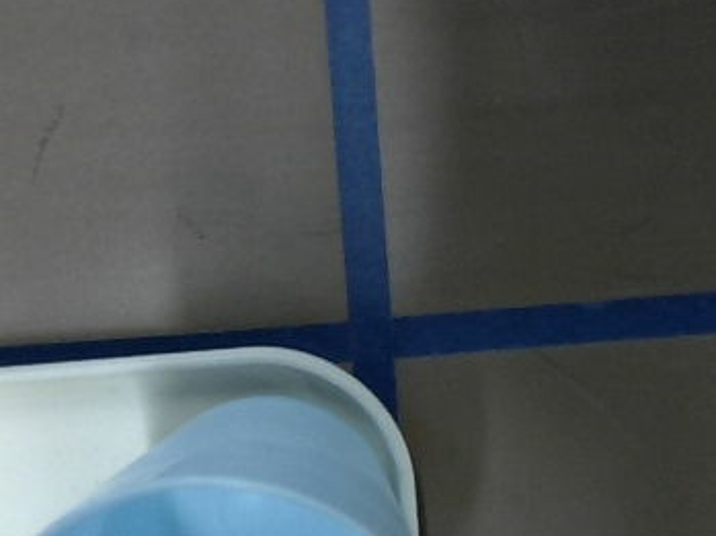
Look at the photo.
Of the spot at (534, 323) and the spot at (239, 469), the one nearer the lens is the spot at (239, 469).
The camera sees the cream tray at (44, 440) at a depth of 21 centimeters.
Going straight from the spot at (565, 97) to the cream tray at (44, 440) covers 14 centimeters.
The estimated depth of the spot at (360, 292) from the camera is 21 centimeters.
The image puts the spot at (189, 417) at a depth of 21 centimeters.
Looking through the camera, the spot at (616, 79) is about 20 centimeters away.
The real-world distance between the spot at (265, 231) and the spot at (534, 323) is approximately 6 centimeters.
